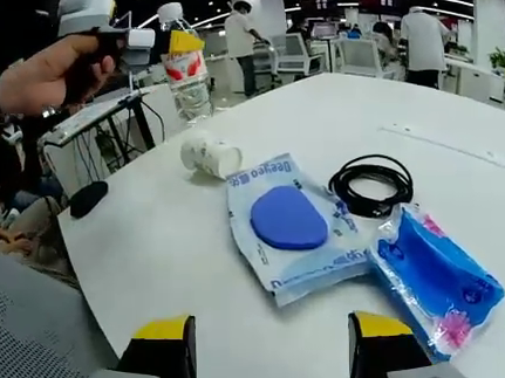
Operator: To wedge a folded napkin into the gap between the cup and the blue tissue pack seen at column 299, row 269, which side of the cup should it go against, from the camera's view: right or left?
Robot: right
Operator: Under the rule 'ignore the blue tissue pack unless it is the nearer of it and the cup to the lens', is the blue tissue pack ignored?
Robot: no
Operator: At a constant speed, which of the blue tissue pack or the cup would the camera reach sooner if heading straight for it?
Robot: the blue tissue pack
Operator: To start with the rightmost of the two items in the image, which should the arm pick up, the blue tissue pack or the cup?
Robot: the blue tissue pack
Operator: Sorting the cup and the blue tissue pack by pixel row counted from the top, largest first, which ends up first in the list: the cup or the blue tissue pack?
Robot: the blue tissue pack
